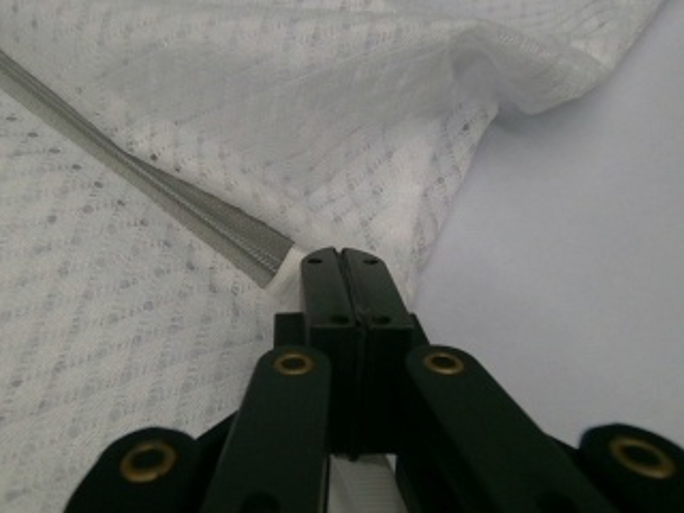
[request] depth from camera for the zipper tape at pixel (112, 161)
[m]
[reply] 0.115 meters
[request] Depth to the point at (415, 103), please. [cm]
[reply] 14.2 centimeters
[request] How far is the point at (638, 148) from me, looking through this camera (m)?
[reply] 0.161 meters
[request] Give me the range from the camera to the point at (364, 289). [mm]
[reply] 81 millimeters
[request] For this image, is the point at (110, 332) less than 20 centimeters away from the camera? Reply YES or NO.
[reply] YES
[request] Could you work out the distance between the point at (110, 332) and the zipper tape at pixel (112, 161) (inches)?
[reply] 2.0 inches
